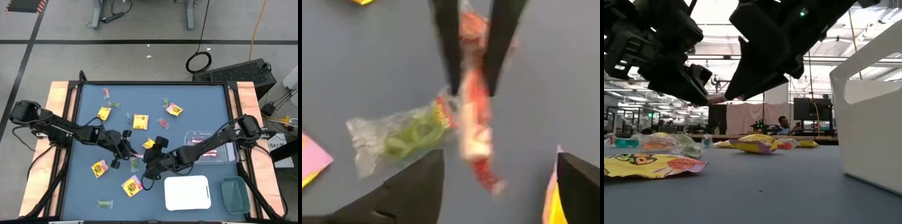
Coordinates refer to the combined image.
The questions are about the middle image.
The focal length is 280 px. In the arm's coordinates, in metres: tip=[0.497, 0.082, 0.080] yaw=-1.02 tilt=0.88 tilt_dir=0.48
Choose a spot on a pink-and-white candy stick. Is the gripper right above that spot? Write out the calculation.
Pink-and-white candy stick: pixel (474, 116)
Where the gripper would land: (483, 202)
Offset right in the image ≈ -0.012 m
Offset up in the image ≈ 0.015 m
Image right, in the arm's axes = (cos(yaw), sin(yaw)) = (cos(-1.02), sin(-1.02)) = (0.523, -0.852)
Image up, in the arm's axes = (-sin(yaw), cos(yaw)) = (0.852, 0.523)
Move = offset right × image right + offset up × image up = -0.012 × (0.523, -0.852) + 0.015 × (0.852, 0.523) = (0.007, 0.018) m
Target = tip + move = (0.497, 0.082) + (0.007, 0.018) = (0.504, 0.100) m
Length of the move = √(0.007² + 0.018²) = 0.019 m
Lined up (within 0.02 m)? 0.019 < 0.02, so yes
